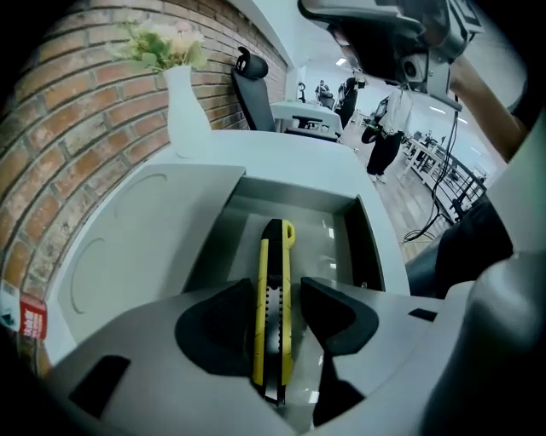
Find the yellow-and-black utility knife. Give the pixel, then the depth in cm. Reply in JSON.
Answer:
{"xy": [273, 295], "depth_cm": 9.1}

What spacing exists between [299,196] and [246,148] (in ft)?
0.74

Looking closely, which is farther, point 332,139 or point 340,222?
point 332,139

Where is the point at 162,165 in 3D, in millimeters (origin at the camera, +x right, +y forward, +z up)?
(-158, 140, 75)

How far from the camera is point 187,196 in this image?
0.10 meters

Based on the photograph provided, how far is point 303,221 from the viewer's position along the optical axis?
0.15 metres

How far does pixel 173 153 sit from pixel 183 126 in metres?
0.12

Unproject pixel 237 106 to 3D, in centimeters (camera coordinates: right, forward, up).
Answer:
(-23.0, 64.0, 70.2)

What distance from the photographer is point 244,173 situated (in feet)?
0.42

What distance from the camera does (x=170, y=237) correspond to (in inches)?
3.03

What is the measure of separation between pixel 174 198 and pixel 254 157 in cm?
20.0

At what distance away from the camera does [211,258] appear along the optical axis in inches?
4.73

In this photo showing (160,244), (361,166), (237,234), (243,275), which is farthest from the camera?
(361,166)

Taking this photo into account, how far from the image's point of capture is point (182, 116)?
0.622 ft

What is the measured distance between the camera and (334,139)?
0.48 m

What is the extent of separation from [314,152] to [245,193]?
0.766 ft

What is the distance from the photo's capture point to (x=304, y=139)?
36.1cm

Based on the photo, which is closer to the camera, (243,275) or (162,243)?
(162,243)
